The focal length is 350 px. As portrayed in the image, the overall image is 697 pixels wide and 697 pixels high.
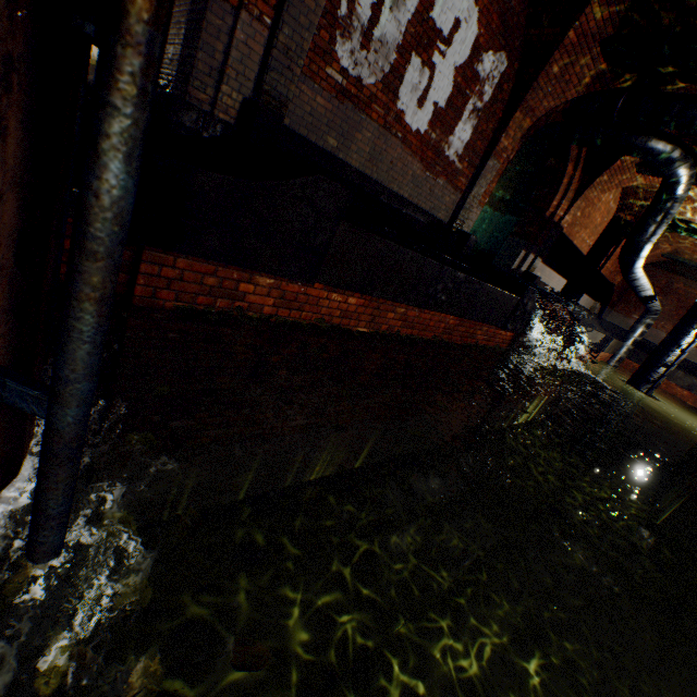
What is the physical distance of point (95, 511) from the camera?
377 cm

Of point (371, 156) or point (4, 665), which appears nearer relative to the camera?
point (4, 665)

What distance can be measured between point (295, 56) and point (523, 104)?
4.96 metres

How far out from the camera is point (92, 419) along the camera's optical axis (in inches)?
133

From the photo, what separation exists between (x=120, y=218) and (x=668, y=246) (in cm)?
2147

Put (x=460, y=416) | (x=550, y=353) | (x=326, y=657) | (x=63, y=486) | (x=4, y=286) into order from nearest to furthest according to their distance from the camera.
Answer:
(x=4, y=286) → (x=63, y=486) → (x=326, y=657) → (x=460, y=416) → (x=550, y=353)

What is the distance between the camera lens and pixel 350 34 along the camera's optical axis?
4707mm

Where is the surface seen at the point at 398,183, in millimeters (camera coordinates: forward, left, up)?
(6570, -934, 3111)

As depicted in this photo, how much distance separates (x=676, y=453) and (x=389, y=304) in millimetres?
21657

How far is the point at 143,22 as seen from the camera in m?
0.59

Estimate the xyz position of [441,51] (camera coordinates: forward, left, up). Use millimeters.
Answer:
(5621, -1502, 4787)

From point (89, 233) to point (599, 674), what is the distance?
401 inches

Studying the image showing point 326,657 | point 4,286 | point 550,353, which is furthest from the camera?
point 550,353

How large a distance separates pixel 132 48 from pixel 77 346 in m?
0.61

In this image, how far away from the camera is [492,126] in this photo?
283 inches

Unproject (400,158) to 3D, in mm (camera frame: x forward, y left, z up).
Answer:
(6289, -934, 3430)

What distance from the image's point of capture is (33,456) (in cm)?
202

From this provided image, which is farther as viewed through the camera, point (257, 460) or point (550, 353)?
point (550, 353)

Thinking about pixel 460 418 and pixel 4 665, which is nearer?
pixel 4 665

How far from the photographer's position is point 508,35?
6.19m

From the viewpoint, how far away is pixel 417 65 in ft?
18.1

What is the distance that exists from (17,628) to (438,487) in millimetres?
8368

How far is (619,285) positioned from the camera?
64.5 feet
